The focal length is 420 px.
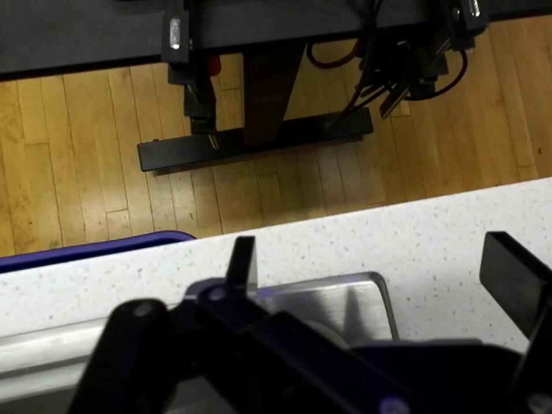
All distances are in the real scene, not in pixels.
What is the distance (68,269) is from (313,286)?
0.155 meters

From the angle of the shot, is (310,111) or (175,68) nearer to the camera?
(175,68)

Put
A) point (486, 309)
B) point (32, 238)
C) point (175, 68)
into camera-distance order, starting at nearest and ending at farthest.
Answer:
point (175, 68)
point (486, 309)
point (32, 238)

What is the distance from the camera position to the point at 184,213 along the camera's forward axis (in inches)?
39.35

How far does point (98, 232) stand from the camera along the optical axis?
997 mm

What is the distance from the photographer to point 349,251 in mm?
289

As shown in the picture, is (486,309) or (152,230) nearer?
(486,309)

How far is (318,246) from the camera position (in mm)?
287

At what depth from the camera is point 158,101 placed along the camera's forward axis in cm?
103.6

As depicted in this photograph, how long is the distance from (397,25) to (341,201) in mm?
710

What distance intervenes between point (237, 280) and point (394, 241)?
0.190m

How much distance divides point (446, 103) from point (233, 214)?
0.592 metres

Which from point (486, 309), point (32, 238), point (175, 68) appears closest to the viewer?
point (175, 68)

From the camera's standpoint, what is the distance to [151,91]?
1039mm

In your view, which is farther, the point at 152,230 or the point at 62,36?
the point at 152,230

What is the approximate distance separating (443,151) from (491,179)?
13.9cm

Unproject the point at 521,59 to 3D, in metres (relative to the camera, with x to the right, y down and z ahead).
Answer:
(0.627, -0.377, 1.060)

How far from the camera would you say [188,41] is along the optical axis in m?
0.253

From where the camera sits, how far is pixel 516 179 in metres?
1.030

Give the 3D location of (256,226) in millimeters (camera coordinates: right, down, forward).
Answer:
(-45, 46, 997)

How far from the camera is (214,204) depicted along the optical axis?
1.002m

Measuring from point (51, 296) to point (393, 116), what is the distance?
2.994ft

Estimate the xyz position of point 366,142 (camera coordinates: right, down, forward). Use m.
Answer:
(0.220, -0.156, 1.018)
